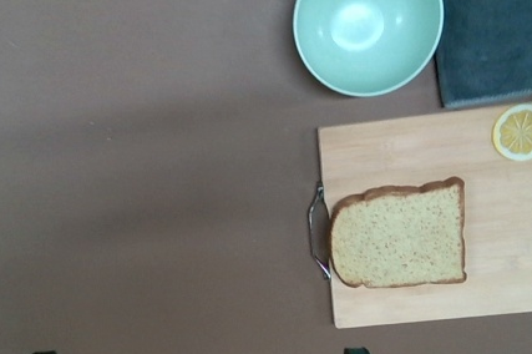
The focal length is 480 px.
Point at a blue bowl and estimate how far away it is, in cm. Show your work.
Pixel: (369, 16)
Edges: (294, 18), (442, 18)
Apparent span = 442 - 294 = 148 px
True span: about 13.3 cm
Depth = focal length * true span / apparent span = 480 * 13.3 / 148 = 43.1 cm
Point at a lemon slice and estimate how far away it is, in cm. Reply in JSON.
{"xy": [523, 129], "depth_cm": 48.7}
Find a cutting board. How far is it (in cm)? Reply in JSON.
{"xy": [410, 151], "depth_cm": 50.4}
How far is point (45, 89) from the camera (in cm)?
51.4
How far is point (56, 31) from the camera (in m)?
0.498
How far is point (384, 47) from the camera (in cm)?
47.2
